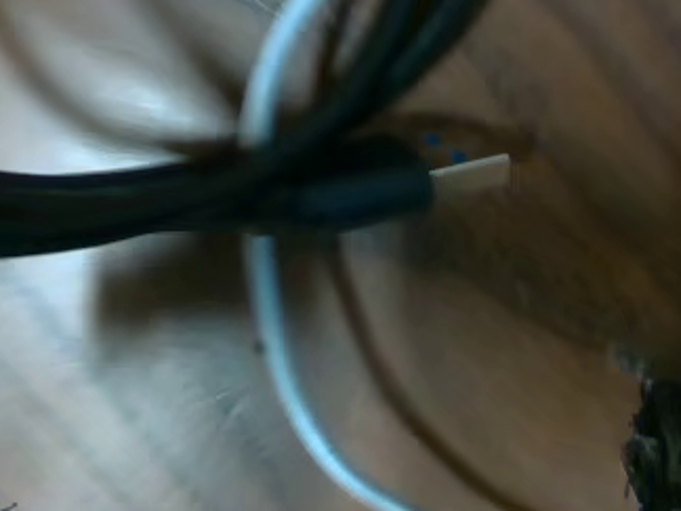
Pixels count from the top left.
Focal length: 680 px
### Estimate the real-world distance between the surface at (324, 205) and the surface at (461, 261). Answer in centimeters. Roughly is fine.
Looks like 2cm.

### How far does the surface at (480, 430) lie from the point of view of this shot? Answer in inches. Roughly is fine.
Estimated at 5in.

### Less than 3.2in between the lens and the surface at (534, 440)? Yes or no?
No

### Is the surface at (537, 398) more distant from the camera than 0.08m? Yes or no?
Yes

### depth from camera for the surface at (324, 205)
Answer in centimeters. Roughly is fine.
The depth is 10cm.

